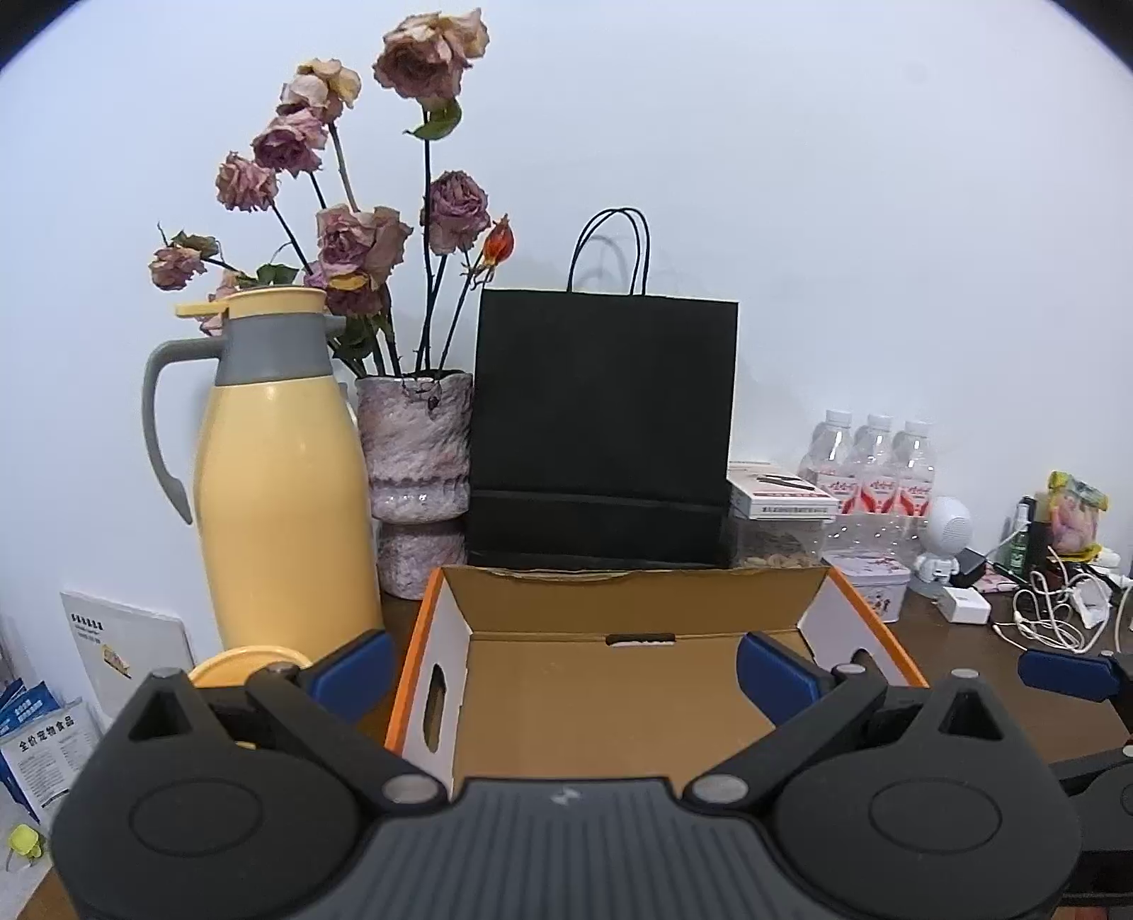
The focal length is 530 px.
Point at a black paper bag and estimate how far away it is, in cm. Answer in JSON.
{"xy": [603, 397], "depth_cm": 49.2}
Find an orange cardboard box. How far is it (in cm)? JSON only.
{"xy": [540, 675], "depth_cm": 38.7}
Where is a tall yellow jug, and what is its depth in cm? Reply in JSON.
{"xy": [281, 499], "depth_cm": 30.2}
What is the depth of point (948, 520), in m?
0.558
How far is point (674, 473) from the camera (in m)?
0.504
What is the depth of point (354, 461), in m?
0.350
